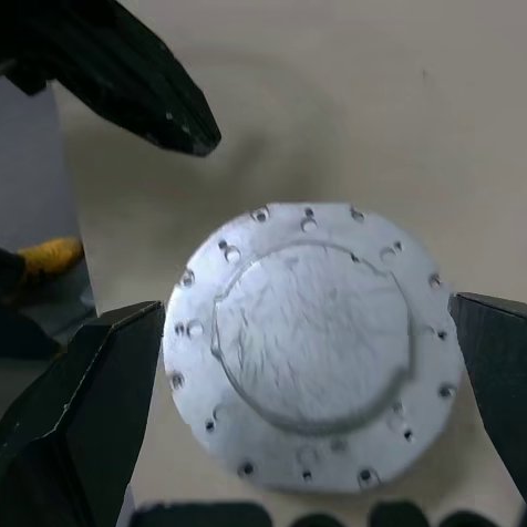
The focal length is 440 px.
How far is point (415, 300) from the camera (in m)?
0.126
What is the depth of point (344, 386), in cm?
11.8
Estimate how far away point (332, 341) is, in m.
0.122
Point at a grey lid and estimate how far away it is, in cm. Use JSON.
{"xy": [312, 342], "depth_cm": 12.3}
